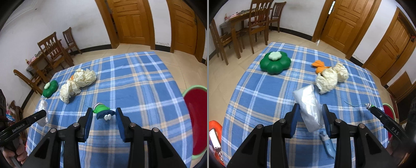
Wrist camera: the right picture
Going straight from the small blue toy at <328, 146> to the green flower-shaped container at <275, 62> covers 24.0 cm.
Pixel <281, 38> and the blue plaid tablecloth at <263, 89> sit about 178.9 cm from each other.
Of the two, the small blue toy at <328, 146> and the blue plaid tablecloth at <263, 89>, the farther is the blue plaid tablecloth.
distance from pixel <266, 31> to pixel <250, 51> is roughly 45.7 cm
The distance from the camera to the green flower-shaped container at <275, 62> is 19.4 cm.
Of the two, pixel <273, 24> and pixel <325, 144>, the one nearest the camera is pixel <325, 144>.
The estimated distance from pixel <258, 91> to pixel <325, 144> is 19.3 cm.
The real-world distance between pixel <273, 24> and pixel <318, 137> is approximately 255.7 cm.
